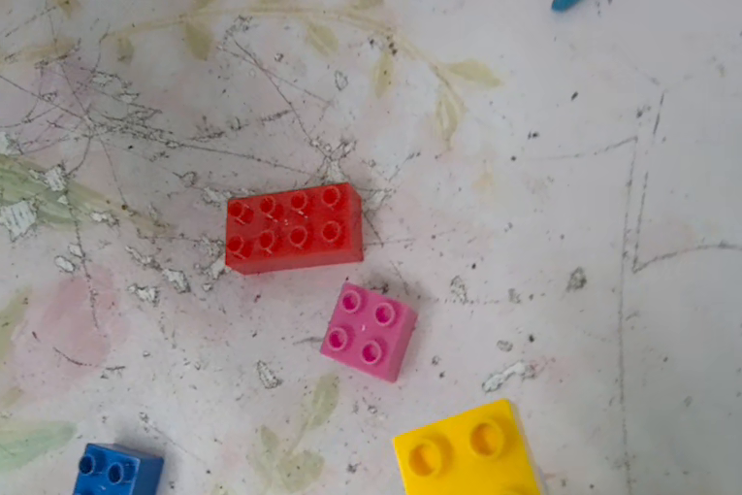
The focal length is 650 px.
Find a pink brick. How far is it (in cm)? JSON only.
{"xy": [372, 323], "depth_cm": 28.0}
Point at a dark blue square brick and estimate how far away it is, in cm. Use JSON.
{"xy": [113, 493], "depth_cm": 29.4}
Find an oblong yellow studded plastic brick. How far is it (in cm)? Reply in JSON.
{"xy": [469, 480], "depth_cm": 16.1}
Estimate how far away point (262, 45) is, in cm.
36.5
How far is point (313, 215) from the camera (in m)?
0.304
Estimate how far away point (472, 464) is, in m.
0.161
